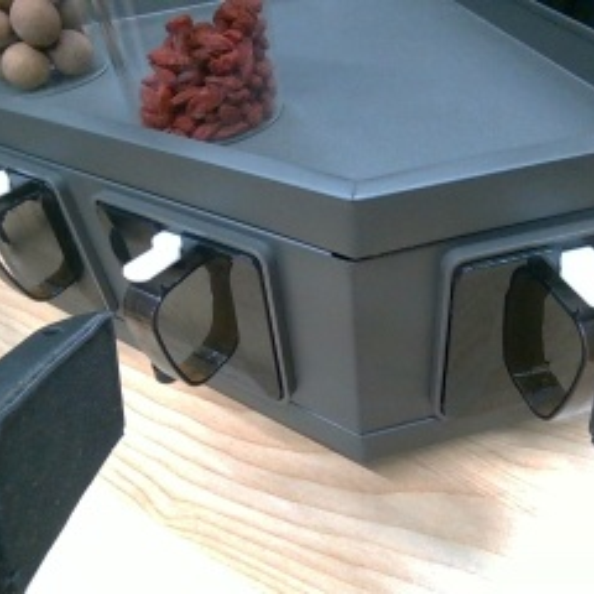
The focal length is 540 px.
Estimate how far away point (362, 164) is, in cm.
19.1
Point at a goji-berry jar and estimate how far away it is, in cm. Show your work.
Position in the image: (186, 45)
Opposite edges: (117, 71), (273, 71)
Size in the image = 273 - 117 = 156 px
Real size ≈ 5.9 cm
Depth = focal length · real size / size in the image = 540 · 5.9 / 156 = 20.4 cm
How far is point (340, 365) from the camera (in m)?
0.19
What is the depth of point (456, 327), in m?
0.17
